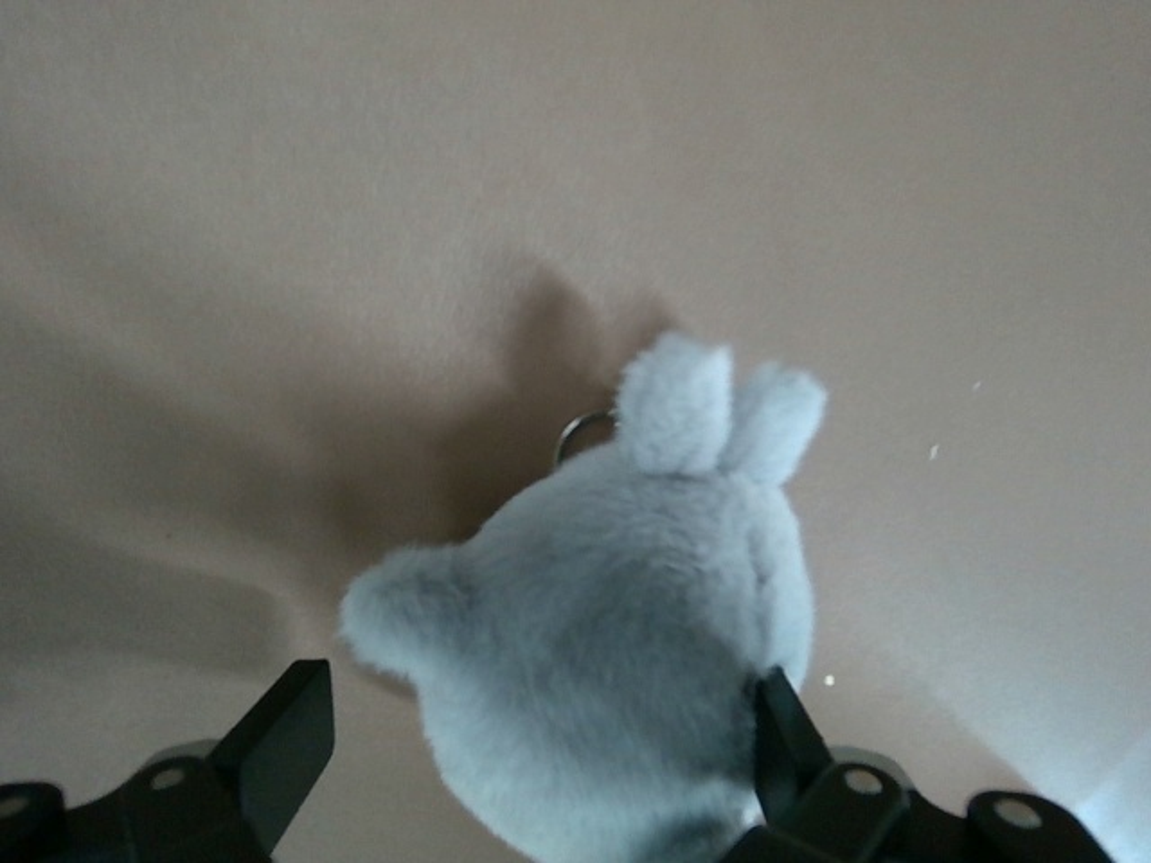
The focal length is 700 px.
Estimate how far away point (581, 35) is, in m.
0.139
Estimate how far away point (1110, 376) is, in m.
0.242
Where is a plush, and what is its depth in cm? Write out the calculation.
Position in the image: (581, 648)
Endpoints: (449, 788), (793, 516)
Span in the image = sqrt((793 - 449)^2 + (788 - 516)^2) = 439 px
Real span: about 8.8 cm
Distance from the camera = focal length * real span / span in the image = 700 * 8.8 / 439 = 14.0 cm
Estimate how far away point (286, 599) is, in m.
0.153
